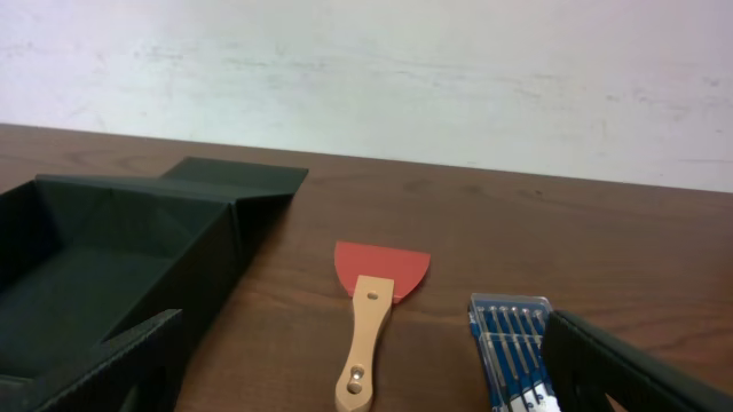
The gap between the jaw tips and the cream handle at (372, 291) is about 24 cm.
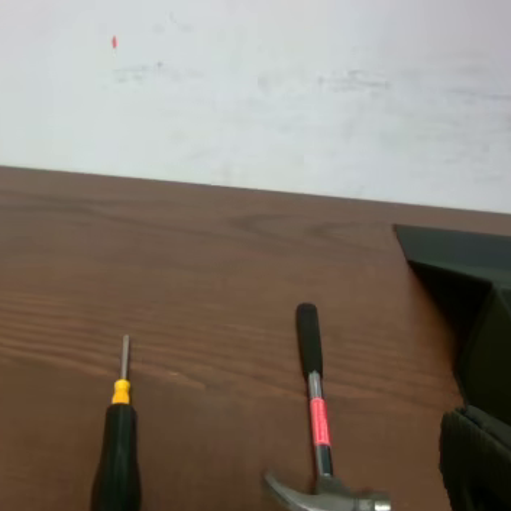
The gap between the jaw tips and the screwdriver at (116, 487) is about 18 cm.
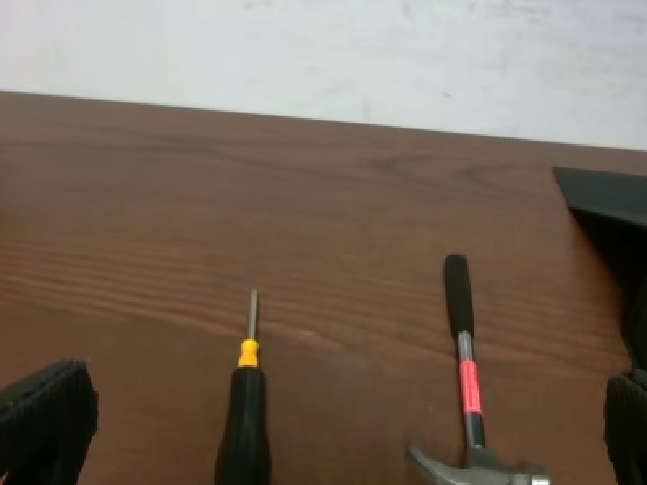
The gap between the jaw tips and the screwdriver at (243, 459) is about 17 cm.
